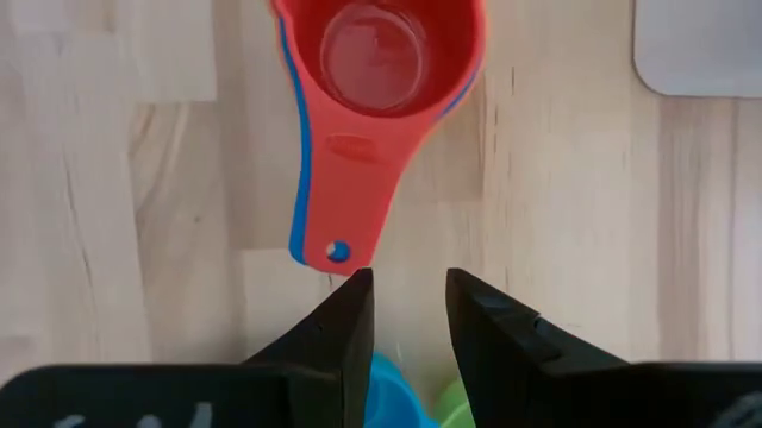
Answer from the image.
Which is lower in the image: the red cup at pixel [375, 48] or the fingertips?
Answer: the fingertips
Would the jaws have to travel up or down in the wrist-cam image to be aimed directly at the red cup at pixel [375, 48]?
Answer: up
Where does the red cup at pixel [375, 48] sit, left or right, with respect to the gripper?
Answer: left
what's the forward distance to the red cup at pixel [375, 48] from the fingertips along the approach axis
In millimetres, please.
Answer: 107 mm
